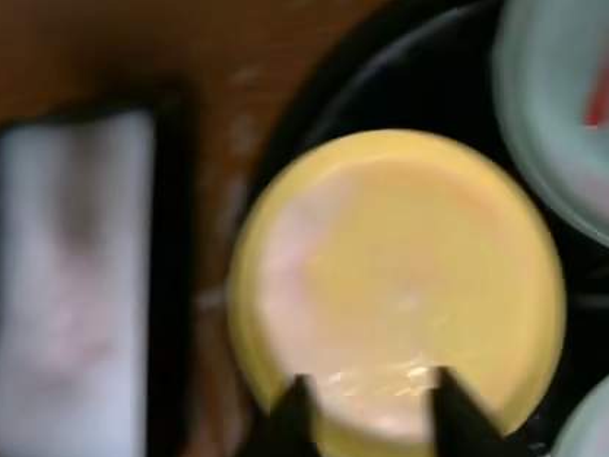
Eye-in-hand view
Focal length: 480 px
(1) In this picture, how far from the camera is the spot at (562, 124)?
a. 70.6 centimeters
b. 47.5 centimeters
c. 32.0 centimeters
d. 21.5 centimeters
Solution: d
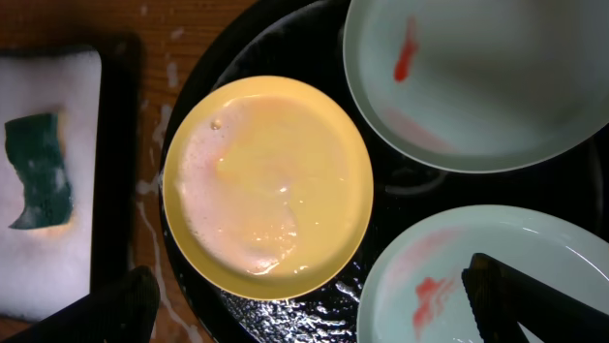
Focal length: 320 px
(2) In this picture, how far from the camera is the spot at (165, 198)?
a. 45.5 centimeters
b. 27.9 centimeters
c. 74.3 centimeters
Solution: b
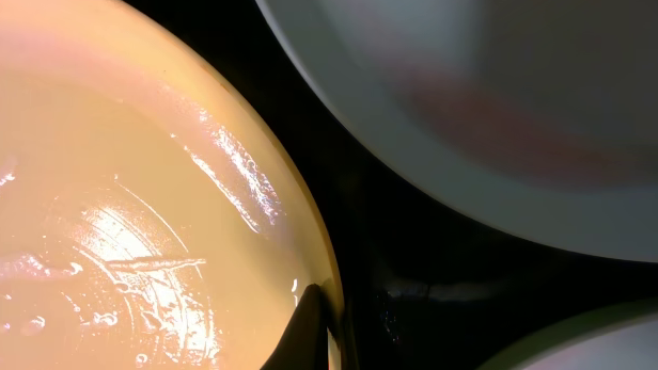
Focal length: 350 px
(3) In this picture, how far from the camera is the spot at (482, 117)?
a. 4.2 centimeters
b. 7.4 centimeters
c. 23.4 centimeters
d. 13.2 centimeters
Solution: b
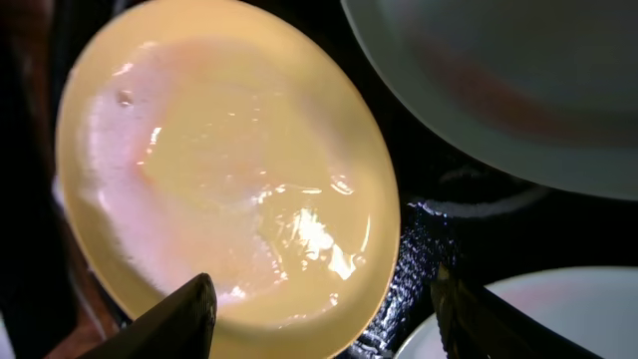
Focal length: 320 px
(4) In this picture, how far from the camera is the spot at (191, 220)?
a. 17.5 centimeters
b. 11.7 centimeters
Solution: a
